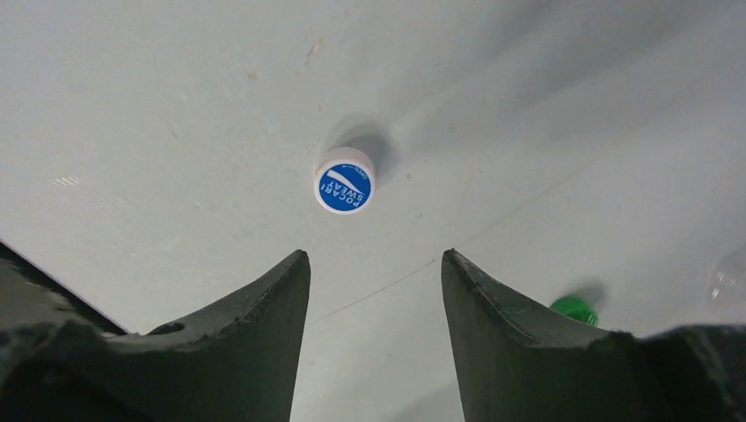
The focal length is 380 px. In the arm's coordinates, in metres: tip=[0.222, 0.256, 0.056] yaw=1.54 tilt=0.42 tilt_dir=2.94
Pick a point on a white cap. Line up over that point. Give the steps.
White cap: pixel (346, 171)
Spot straight below the gripper: (368, 211)
Error right in the picture ≈ -0.011 m
Error up in the picture ≈ 0.021 m
Picture right, in the arm's axes = (cos(yaw), sin(yaw)) = (cos(1.54), sin(1.54)) = (0.031, 1.000)
Picture up, in the arm's axes = (-sin(yaw), cos(yaw)) = (-1.000, 0.031)
Move = error right × picture right + error up × picture up = -0.011 × (0.031, 1.000) + 0.021 × (-1.000, 0.031) = (-0.021, -0.010) m
Target = tip + move = (0.222, 0.256) + (-0.021, -0.010) = (0.201, 0.246) m
Distance to move = √((-0.021)² + (-0.010)²) = 0.023 m
Lined up to begin with (within 0.02 m)? 0.023 ≥ 0.02, so no
